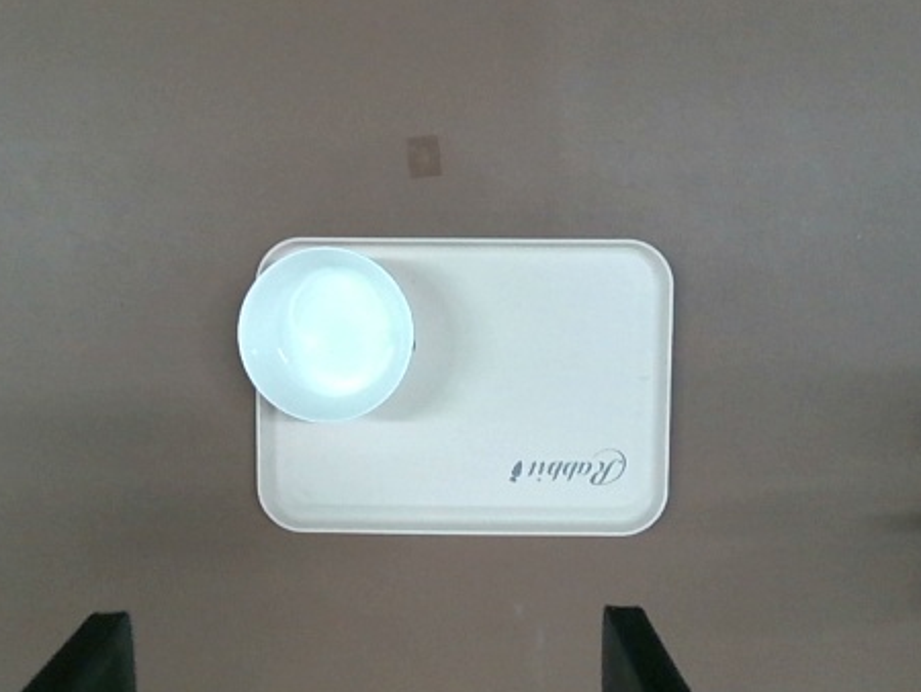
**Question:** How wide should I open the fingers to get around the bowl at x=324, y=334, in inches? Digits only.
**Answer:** 4.7

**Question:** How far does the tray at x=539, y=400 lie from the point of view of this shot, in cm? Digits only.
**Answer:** 59.1

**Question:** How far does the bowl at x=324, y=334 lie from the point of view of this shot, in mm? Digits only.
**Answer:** 575

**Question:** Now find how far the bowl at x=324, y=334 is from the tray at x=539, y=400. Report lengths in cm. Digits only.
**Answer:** 16.6

